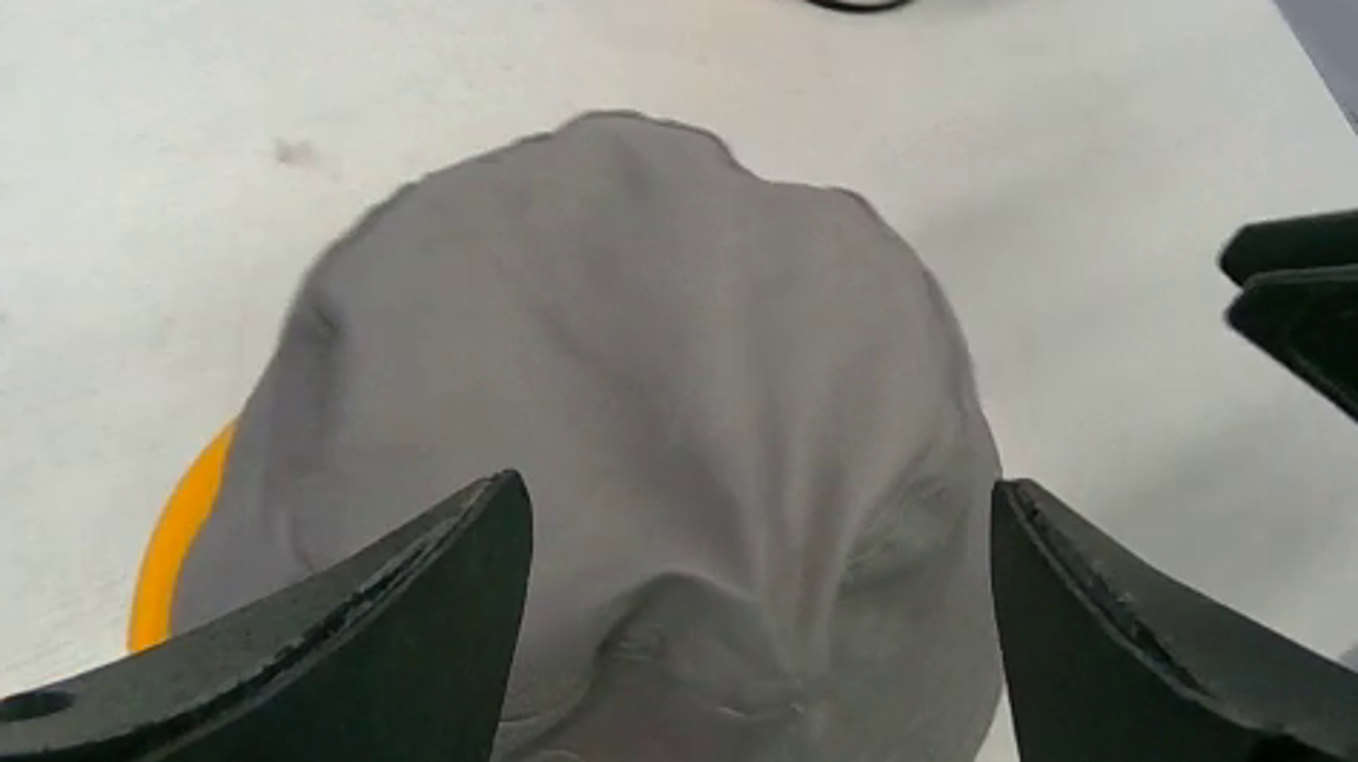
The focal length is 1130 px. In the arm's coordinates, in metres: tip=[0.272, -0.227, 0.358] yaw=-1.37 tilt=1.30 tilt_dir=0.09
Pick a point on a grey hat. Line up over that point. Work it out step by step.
Grey hat: pixel (643, 497)
Where the gripper would land: (649, 589)
Error right in the image: about -0.001 m
Error up in the image: about 0.019 m
Image right, in the arm's axes = (cos(yaw), sin(yaw)) = (cos(-1.37), sin(-1.37)) = (0.199, -0.980)
Image up, in the arm's axes = (-sin(yaw), cos(yaw)) = (0.980, 0.199)
Move = error right * image right + error up * image up = -0.001 * (0.199, -0.980) + 0.019 * (0.980, 0.199) = (0.018, 0.005) m
Target = tip + move = (0.272, -0.227) + (0.018, 0.005) = (0.290, -0.222) m
Distance to move = sqrt(0.018^2 + 0.005^2) = 0.019 m
Already lined up (within 0.02 m)? 0.019 < 0.02, so yes
